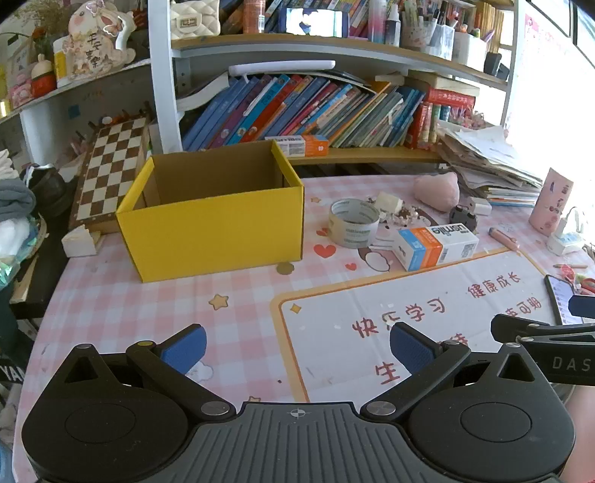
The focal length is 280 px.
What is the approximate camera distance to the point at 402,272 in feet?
1.30

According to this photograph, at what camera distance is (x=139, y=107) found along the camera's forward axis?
0.69 meters

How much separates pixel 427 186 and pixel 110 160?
66.7 cm

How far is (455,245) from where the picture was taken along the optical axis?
0.39m

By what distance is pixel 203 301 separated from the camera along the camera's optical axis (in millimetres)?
344

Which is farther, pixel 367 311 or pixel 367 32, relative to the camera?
pixel 367 32

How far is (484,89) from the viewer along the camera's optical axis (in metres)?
0.69

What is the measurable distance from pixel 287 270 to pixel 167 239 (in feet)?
0.55

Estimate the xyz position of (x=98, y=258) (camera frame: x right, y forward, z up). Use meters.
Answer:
(-0.347, 0.402, -0.025)

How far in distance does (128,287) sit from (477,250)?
1.924 feet

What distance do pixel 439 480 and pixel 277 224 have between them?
0.34 meters

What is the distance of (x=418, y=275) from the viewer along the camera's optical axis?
39.0 cm

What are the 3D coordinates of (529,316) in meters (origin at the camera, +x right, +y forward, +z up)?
(0.361, 0.316, -0.110)

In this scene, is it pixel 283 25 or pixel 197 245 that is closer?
pixel 197 245

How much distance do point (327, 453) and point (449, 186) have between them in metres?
0.57

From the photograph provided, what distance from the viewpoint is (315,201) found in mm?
553

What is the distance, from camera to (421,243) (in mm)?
385

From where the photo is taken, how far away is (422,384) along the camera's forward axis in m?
0.07

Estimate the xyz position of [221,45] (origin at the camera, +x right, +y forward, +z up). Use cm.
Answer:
(-16.9, 50.5, 44.4)

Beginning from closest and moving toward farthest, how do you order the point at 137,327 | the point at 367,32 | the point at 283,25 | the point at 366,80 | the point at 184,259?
the point at 137,327, the point at 184,259, the point at 283,25, the point at 367,32, the point at 366,80

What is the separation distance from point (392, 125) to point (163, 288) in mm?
696

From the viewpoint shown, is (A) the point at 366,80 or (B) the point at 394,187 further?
(A) the point at 366,80

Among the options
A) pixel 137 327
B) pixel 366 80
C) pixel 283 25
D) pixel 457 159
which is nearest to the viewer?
pixel 137 327
